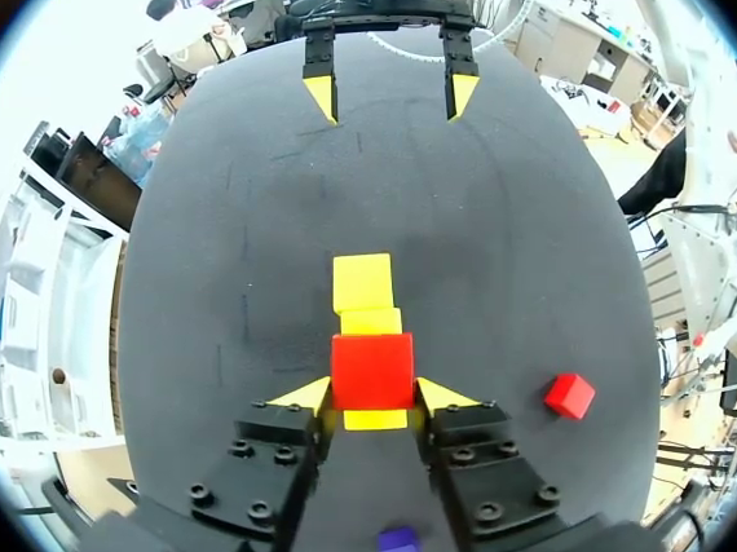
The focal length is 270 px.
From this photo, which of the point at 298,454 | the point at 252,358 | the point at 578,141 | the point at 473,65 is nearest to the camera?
the point at 298,454

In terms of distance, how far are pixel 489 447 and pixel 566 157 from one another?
1.220 ft

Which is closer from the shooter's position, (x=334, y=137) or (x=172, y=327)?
(x=172, y=327)

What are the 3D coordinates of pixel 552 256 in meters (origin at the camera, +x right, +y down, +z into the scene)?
(0.186, -0.020, 0.229)

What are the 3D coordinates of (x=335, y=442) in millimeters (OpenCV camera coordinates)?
(-28, 137, 192)

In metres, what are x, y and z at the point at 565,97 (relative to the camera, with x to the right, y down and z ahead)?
(1.253, -1.151, 1.108)

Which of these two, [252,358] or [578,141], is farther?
[578,141]

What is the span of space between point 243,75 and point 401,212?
43.9cm

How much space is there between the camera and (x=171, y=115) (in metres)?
1.384

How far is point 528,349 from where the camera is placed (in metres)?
0.205

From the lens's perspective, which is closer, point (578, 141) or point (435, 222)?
point (435, 222)

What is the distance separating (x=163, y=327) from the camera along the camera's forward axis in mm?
232

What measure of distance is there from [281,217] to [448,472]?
0.839 ft

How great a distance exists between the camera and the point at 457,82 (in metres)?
0.152

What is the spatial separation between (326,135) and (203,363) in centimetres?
28.6

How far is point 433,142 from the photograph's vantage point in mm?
280

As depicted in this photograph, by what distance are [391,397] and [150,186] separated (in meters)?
0.439

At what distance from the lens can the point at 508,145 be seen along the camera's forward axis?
275mm

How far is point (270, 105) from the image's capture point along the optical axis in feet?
1.073

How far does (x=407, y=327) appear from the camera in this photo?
0.220 m

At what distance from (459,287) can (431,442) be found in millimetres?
164

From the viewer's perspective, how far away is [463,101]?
159 millimetres

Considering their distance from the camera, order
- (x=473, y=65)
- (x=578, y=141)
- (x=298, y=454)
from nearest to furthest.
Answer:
1. (x=298, y=454)
2. (x=473, y=65)
3. (x=578, y=141)
